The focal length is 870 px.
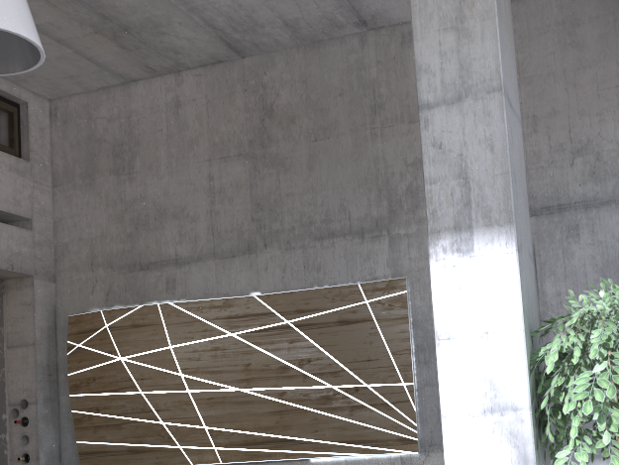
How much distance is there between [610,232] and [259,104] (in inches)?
136

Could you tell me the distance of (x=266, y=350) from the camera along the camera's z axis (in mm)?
7852

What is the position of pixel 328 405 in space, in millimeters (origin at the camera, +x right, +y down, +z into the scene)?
(163, 1519, 7566)

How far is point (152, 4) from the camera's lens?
7505mm

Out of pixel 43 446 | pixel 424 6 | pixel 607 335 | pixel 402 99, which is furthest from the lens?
pixel 43 446

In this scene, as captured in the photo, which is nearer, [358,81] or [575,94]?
[575,94]

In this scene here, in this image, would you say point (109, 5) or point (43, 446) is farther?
point (43, 446)

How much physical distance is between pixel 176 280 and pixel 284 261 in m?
1.14

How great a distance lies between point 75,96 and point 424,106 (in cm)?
597

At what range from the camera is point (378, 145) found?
7.88m

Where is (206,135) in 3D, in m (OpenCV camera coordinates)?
(-0.98, -0.91, 8.59)

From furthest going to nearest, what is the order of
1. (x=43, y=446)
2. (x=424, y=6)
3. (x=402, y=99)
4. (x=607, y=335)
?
(x=43, y=446) → (x=402, y=99) → (x=424, y=6) → (x=607, y=335)

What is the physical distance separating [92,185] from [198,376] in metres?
2.36

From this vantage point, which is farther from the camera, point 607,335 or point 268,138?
point 268,138

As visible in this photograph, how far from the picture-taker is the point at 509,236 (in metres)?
3.85

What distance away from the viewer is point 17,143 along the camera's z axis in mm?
8954

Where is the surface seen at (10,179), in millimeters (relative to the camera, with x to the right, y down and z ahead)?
(-2840, -478, 8642)

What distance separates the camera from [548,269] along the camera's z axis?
7091 mm

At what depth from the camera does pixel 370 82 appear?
26.3 ft

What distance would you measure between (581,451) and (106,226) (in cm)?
626

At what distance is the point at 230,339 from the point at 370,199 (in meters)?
1.80

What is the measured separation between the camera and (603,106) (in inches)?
282

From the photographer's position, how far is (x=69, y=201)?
9.09 metres
